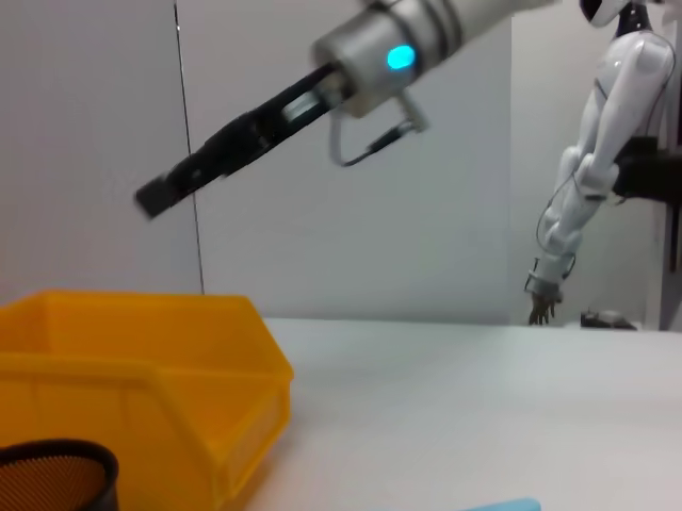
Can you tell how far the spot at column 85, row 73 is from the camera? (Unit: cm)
Somewhere near 76.5 cm.
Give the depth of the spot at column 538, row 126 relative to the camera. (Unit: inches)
Estimated at 88.0 in.
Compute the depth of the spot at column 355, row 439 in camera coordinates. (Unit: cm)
It's roughly 52.5 cm from the lens.
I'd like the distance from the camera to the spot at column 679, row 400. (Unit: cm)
Approximately 56.3 cm.
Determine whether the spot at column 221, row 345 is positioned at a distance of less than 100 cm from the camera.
yes
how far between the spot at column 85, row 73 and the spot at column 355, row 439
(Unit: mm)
I get 532 mm.
